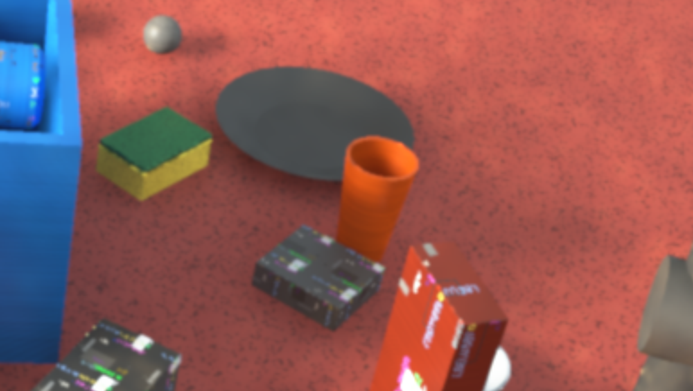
quick check: the sponge at [153, 153] or the point at [631, 58] closer to cam?
the sponge at [153, 153]
Tell me the distance from the viewpoint to the point at [13, 312]. A rough figure will do.
about 4 ft
Taking depth into account, what's the distance between the point at [13, 312] and the sponge at [153, 153]? A rough figure will do.
about 1 ft
How far back from the lens is the point at [336, 248]? A rough figure will do.
about 4 ft
Let me know the depth of the point at [164, 47]. A rough figure will do.
about 5 ft
